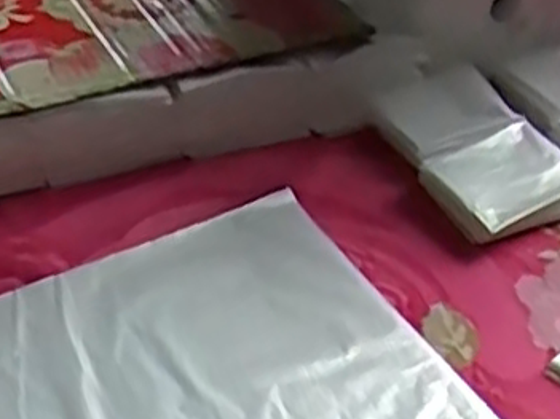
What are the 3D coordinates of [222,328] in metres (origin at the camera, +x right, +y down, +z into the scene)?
(-0.030, 0.061, 0.477)

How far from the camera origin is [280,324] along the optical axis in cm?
47.7

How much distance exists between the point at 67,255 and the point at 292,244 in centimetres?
12.4

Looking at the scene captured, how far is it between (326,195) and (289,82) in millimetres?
74

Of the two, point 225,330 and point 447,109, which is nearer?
point 225,330

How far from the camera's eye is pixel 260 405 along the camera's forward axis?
0.443 meters

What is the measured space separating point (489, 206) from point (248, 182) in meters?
0.142

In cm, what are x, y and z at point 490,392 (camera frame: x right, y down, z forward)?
(10.3, 9.0, 45.8)

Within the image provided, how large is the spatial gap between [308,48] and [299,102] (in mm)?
35

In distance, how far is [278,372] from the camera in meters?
0.459

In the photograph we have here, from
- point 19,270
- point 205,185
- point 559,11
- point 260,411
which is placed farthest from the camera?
point 559,11

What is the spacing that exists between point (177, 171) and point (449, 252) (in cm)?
16.9

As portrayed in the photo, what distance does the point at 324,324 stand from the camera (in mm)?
479

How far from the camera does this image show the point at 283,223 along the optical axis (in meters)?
0.532

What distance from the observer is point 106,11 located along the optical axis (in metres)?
0.578

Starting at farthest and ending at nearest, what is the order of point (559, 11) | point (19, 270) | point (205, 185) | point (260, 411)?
point (559, 11)
point (205, 185)
point (19, 270)
point (260, 411)

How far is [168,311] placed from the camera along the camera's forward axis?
1.587 feet

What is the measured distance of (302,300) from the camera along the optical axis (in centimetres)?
48.9

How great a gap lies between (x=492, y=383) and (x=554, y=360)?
0.036m

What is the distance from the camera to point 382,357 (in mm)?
469

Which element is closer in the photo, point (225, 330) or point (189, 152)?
point (225, 330)

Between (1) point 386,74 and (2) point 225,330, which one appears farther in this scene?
(1) point 386,74

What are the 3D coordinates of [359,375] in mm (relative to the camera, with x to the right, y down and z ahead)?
(39, 82, 460)
